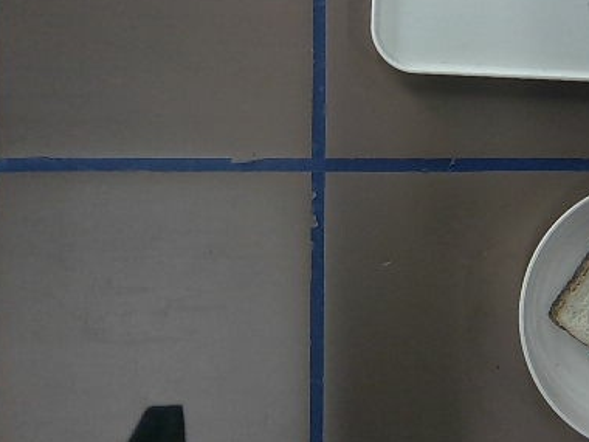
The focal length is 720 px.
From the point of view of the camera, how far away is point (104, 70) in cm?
53.1

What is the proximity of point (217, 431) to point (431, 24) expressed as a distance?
0.340 meters

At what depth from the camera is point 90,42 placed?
0.530m

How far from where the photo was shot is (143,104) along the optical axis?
53.2 cm

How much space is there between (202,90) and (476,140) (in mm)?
208

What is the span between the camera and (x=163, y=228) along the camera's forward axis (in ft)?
1.759

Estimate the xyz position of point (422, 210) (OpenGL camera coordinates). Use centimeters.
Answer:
(9.6, 0.8, -53.3)

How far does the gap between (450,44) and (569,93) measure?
99mm

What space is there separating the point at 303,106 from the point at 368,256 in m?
0.122

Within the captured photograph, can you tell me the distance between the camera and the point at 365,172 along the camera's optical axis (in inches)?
20.97

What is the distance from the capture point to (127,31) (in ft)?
1.736

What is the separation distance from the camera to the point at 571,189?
0.531 meters

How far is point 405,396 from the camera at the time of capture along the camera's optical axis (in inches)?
21.26

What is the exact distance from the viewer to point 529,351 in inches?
20.16

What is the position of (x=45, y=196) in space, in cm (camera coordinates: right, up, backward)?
(-18.0, 1.9, -53.6)

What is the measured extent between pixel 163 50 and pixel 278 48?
0.277 feet

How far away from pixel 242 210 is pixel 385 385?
16.7 centimetres

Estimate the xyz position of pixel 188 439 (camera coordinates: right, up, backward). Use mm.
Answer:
(-77, -158, -544)
